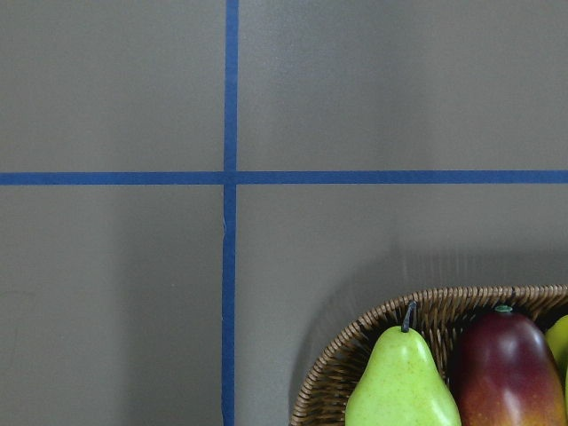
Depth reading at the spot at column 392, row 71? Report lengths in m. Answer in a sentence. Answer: The distance between the camera and the spot at column 392, row 71 comes out to 0.317 meters.
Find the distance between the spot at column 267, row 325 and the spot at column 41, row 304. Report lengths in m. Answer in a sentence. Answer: The vector from the spot at column 267, row 325 to the spot at column 41, row 304 has a length of 0.180 meters.
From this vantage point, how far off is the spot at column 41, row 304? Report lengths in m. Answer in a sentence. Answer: The spot at column 41, row 304 has a depth from the camera of 0.322 meters.
